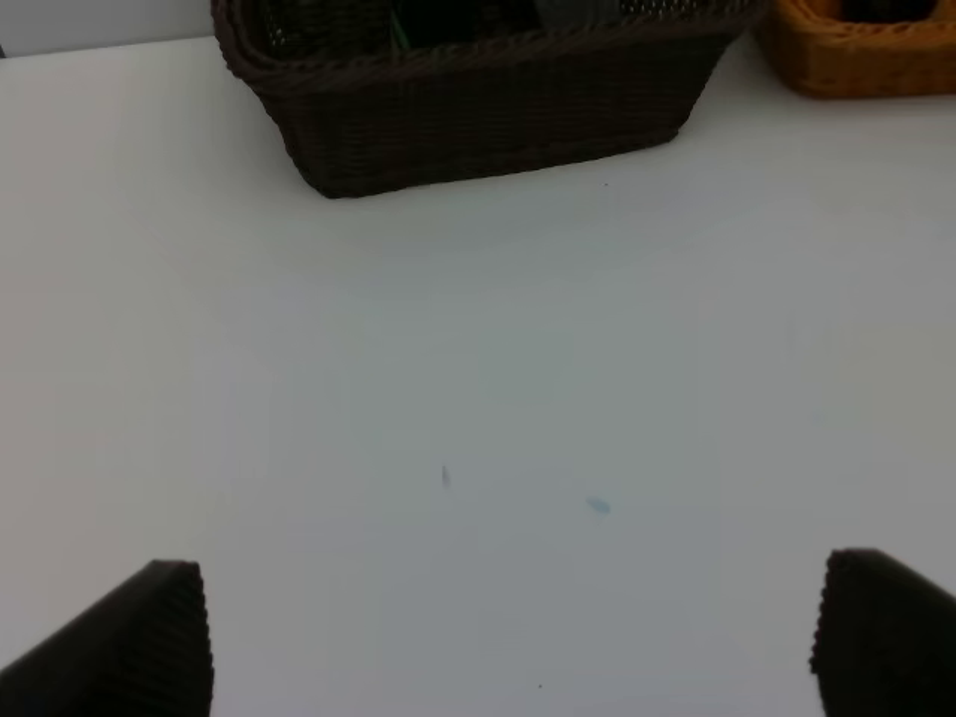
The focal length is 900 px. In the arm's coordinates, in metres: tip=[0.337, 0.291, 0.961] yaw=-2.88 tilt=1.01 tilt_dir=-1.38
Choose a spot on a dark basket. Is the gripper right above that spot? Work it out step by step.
Dark basket: pixel (478, 112)
Spot straight below the gripper: below the image
Gap right in the image: about 0.019 m
Gap up in the image: about 0.359 m
Image right, in the arm's axes = (cos(yaw), sin(yaw)) = (cos(-2.88), sin(-2.88)) = (-0.966, -0.259)
Image up, in the arm's axes = (-sin(yaw), cos(yaw)) = (0.259, -0.966)
Move = gap right * image right + gap up * image up = 0.019 * (-0.966, -0.259) + 0.359 * (0.259, -0.966) = (0.075, -0.352) m
Target = tip + move = (0.337, 0.291) + (0.075, -0.352) = (0.412, -0.061) m
Distance to move = sqrt(0.075^2 + (-0.352)^2) = 0.360 m
Lined up (within 0.02 m)? 0.360 >= 0.02, so no
